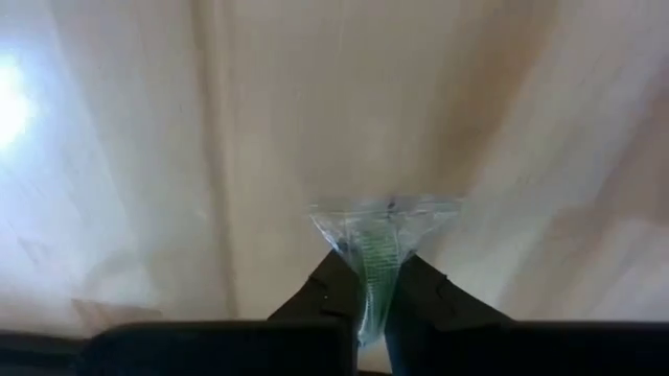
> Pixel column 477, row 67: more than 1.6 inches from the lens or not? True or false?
True
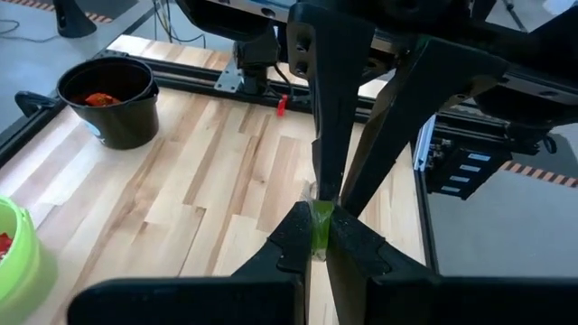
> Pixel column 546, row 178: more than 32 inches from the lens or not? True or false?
True
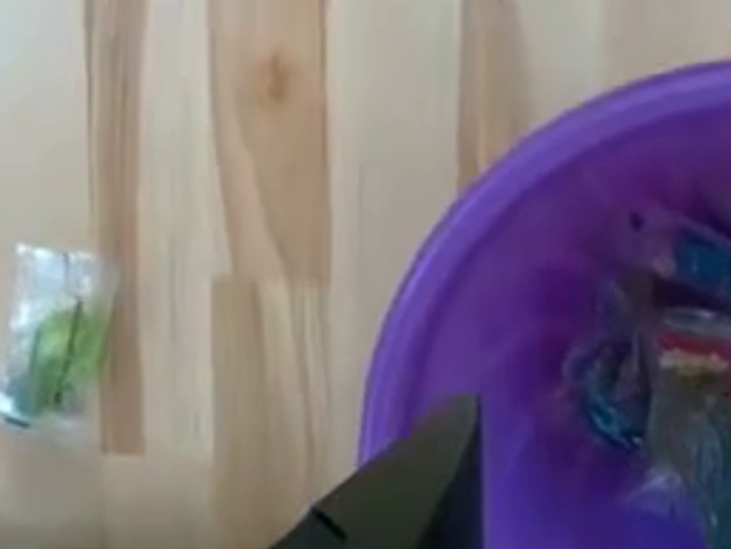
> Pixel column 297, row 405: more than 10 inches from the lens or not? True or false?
True
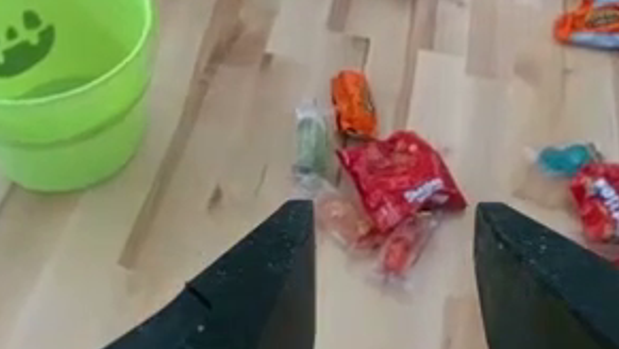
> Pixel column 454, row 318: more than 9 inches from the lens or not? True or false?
True
